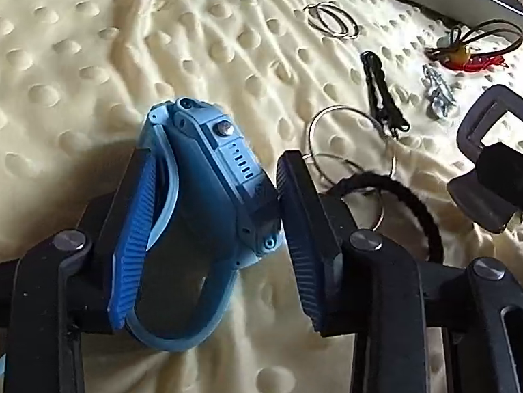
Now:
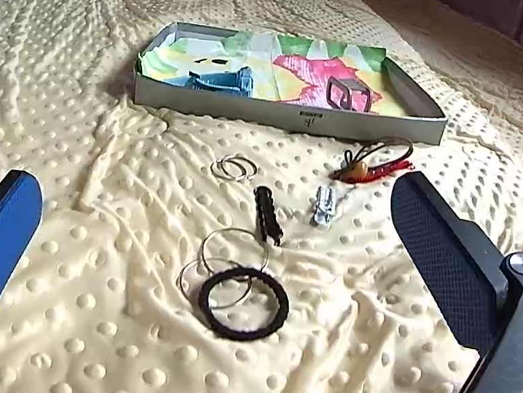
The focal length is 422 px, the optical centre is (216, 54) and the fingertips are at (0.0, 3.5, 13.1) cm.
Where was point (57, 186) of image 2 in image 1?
[78, 18]
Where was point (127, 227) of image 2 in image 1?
[198, 94]
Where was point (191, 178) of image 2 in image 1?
[284, 22]
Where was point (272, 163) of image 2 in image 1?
[371, 22]
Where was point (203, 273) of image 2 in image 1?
[315, 180]
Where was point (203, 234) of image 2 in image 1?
[308, 113]
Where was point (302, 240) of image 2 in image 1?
[425, 137]
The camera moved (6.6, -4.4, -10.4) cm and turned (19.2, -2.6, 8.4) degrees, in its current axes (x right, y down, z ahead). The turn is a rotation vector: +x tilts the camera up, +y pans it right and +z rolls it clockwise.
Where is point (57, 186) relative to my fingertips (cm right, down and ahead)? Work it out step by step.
Same point in image 1: (78, 18)
Lens distortion: too large to triangulate
Estimated depth ≈ 28.3 cm
Right of the camera ≈ -11.7 cm
Down from the camera ≈ 9.7 cm
Offset = (right, down, depth) - fingertips = (-11.7, 9.7, 28.3) - (0.0, 3.5, 13.1) = (-11.7, 6.2, 15.2) cm
Between the fingers? no
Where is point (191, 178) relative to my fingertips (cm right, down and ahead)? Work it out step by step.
Same point in image 1: (284, 22)
Lens distortion: small
Without the rotation = (284, 22) rotated by (-19.2, 2.6, -8.4) degrees = (311, 154)
Parallax in x = 311 - 191 = 120 px
Pixels from centre = 311 - 216 = 95 px
Depth = (focal length × move right - pixels from centre × move ahead) / parallax = (422 × 6.6 - 95 × (-10.4)) / 120 = (2785.2 - (-988)) / 120 = 3773.2 / 120 = 31.4 cm
Right of the camera ≈ -1.9 cm
Down from the camera ≈ 9.5 cm
Offset = (right, down, depth) - fingertips = (-1.9, 9.5, 31.4) - (0.0, 3.5, 13.1) = (-1.9, 6.0, 18.3) cm
Between the fingers? no
